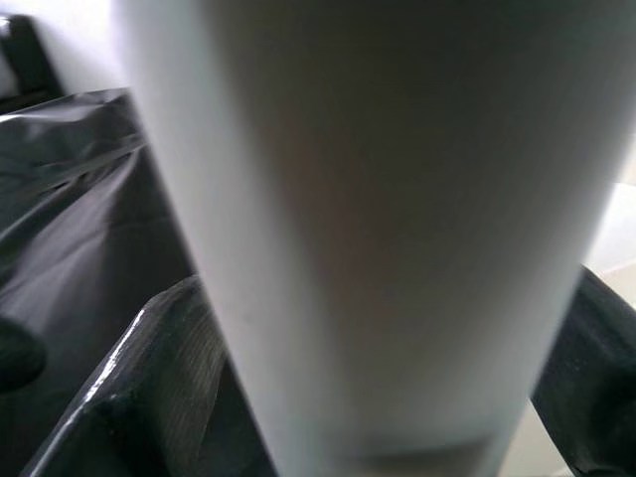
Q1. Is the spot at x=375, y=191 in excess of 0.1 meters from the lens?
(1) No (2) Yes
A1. (1)

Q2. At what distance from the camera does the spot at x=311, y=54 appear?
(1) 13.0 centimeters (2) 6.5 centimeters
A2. (2)

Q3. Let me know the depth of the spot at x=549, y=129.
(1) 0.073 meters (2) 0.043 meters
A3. (1)

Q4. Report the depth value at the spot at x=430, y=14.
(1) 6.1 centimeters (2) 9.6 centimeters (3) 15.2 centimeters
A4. (1)

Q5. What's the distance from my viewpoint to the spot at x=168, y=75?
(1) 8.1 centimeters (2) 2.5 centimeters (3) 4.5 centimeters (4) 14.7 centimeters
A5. (1)

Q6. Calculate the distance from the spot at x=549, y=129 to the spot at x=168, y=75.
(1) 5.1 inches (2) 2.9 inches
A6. (2)

